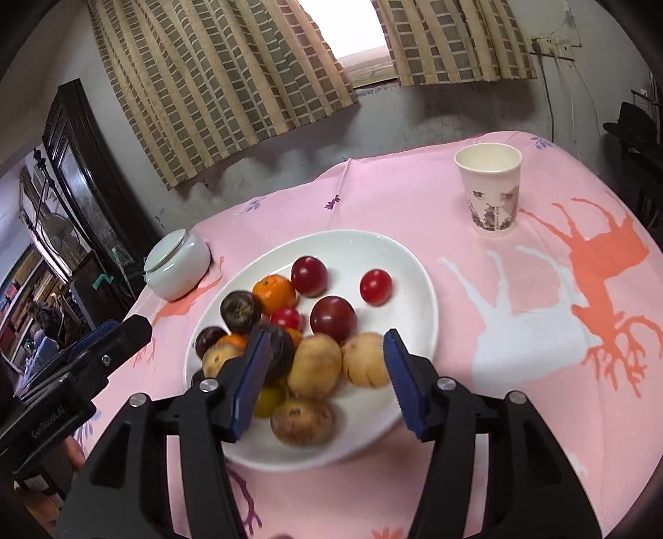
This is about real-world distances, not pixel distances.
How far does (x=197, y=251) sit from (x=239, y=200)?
75.5 centimetres

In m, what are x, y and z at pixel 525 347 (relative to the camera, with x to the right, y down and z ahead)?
(0.146, 0.057, 0.141)

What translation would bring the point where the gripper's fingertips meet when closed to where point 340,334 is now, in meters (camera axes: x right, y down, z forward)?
(0.008, 0.013, 0.063)

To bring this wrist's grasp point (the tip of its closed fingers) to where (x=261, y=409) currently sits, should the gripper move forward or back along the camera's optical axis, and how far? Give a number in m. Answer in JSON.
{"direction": "forward", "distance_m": 0.038}

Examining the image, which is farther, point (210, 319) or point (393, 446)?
point (210, 319)

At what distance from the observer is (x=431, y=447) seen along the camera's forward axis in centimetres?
12.9

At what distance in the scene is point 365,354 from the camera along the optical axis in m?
0.16

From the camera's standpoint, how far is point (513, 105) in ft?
1.86

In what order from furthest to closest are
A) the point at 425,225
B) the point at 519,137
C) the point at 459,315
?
the point at 519,137 → the point at 425,225 → the point at 459,315

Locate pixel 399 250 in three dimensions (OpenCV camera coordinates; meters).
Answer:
(0.066, -0.019, 0.230)

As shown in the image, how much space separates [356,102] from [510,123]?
56.8cm

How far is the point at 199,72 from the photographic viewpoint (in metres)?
0.66

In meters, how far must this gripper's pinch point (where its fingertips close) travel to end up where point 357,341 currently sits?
0.05

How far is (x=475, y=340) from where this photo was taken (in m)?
0.17

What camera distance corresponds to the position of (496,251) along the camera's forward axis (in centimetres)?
21.2

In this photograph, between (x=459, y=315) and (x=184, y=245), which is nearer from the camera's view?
(x=459, y=315)

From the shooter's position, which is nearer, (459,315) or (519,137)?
(459,315)

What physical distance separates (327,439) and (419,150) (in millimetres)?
469

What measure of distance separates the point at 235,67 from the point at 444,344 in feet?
3.12

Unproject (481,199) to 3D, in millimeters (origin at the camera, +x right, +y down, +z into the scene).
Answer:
(146, -68, 205)

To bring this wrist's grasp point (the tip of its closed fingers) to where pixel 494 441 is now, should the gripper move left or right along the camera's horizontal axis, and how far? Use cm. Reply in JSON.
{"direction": "right", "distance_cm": 5.4}

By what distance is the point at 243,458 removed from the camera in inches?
5.39

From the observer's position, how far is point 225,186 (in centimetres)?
103.6

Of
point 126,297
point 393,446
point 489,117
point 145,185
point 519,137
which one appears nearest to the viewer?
point 393,446

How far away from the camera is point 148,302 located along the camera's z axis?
1.430 ft

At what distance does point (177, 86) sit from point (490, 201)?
112.9 centimetres

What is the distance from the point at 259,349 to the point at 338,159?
90.9 centimetres
